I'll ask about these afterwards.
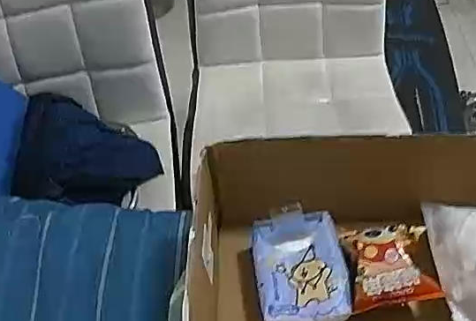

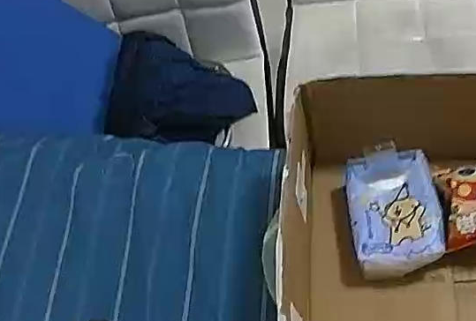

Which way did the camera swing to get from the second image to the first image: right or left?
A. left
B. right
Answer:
B
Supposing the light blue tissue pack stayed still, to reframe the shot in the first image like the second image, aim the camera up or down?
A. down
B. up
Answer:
A
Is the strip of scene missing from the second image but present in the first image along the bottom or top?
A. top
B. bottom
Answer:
A
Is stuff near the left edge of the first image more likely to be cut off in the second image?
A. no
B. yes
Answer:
A
